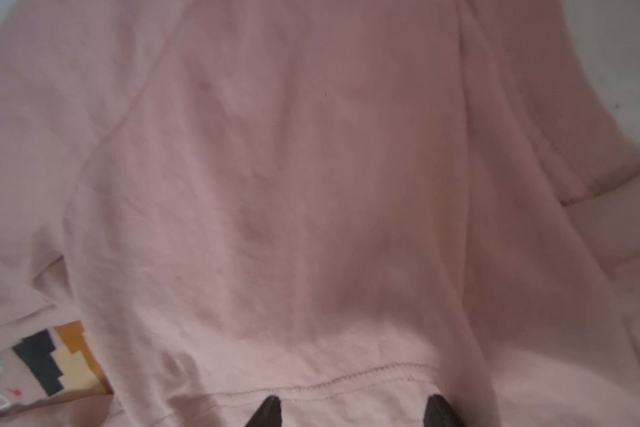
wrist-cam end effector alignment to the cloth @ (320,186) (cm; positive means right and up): -1, 6
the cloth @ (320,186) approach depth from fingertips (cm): 5
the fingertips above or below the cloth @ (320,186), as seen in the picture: below
